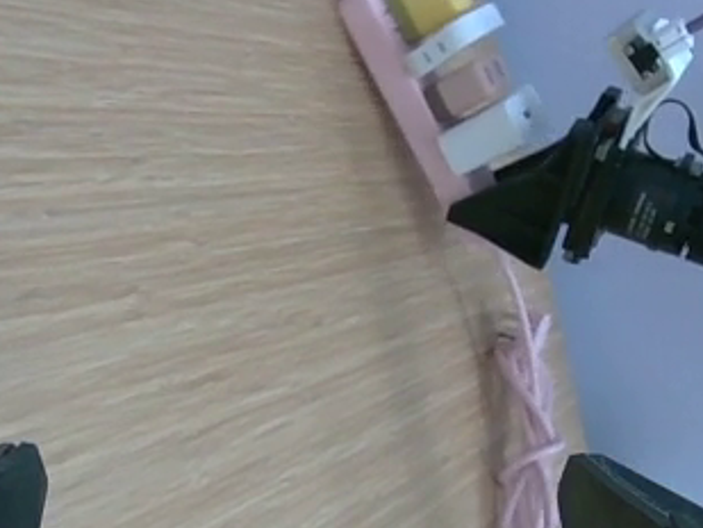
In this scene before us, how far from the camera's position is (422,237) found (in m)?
0.66

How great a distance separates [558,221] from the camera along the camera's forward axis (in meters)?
0.58

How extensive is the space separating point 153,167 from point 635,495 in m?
0.36

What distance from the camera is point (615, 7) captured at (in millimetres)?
848

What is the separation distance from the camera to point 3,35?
38.6 cm

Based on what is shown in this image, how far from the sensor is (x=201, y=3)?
506 millimetres

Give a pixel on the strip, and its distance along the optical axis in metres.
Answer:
(374,28), 0.634 metres

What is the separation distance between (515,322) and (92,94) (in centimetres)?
45.3

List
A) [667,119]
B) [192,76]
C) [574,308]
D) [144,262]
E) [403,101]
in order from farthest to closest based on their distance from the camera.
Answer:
[574,308] → [667,119] → [403,101] → [192,76] → [144,262]

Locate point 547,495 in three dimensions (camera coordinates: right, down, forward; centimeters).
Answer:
(15.8, 18.6, 71.1)

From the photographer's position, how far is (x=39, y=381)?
0.36 m

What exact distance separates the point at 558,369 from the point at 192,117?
1.588ft

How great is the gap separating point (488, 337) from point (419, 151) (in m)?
0.17

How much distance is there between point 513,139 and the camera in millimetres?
613

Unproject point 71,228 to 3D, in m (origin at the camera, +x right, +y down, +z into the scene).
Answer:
(-0.124, -0.015, 0.393)

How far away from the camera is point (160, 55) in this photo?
46.7 centimetres

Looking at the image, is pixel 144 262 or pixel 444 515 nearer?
pixel 144 262

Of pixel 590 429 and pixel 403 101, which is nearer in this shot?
pixel 403 101
